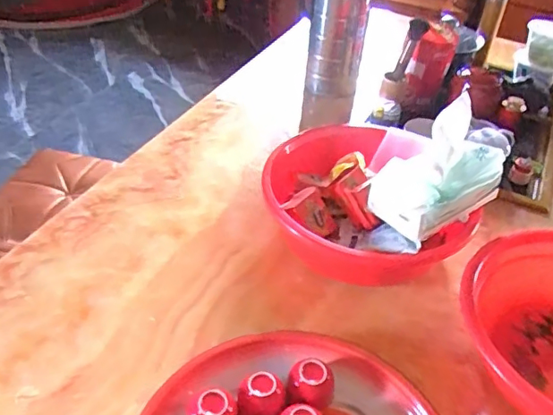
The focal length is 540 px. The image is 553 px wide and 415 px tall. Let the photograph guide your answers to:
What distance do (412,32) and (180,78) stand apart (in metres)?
1.497

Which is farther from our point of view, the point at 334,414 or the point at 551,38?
the point at 551,38

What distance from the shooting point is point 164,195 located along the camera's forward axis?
89.9 cm

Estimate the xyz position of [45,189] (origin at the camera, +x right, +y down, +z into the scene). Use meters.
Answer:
(-0.531, -0.042, 1.246)

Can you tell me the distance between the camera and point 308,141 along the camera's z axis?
864 millimetres

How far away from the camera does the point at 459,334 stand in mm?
686

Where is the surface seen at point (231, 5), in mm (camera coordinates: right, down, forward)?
(-223, -996, 2660)

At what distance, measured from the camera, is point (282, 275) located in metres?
0.759

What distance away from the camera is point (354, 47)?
1.125 m

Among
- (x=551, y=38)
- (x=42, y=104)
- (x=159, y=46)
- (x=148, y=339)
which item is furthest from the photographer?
(x=159, y=46)

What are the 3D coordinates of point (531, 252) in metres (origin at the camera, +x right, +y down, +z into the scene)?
(0.339, 0.060, 0.714)

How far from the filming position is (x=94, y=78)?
262.2cm

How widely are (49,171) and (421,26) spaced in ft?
2.936

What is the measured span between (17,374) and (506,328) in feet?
1.934

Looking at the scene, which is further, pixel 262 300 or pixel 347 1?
pixel 347 1

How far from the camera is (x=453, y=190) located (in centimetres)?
67.5

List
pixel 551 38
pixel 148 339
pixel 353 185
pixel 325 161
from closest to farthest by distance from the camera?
pixel 148 339, pixel 353 185, pixel 325 161, pixel 551 38

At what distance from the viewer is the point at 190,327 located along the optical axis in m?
0.689

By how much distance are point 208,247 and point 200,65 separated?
70.27 inches

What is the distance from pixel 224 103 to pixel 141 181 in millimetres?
269

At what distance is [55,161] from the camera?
131.3 centimetres

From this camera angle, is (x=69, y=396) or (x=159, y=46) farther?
(x=159, y=46)

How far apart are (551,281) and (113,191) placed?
0.669 m
